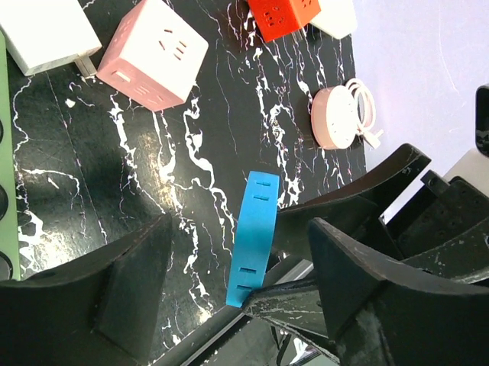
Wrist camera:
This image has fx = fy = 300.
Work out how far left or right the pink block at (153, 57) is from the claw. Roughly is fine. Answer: 7 cm left.
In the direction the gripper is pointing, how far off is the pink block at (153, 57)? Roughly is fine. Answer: ~13 cm.
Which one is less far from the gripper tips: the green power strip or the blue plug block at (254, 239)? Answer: The blue plug block.
